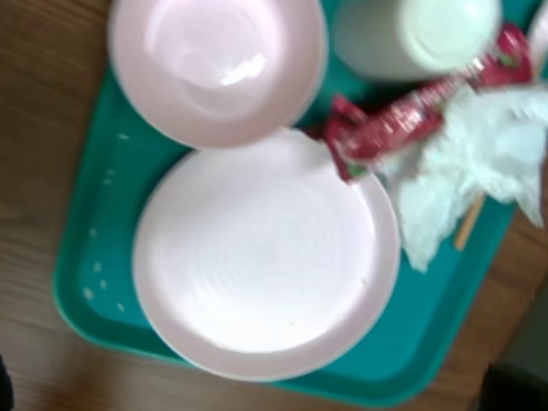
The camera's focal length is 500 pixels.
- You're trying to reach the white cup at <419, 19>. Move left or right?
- right
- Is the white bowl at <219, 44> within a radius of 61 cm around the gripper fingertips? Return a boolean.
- true
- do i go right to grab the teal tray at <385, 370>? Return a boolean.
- true
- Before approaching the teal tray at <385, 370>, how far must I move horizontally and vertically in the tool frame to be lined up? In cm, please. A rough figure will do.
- right: 11 cm and down: 23 cm
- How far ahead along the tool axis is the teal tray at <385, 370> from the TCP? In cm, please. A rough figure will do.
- ~23 cm
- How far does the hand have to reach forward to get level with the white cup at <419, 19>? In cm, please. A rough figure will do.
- ~19 cm
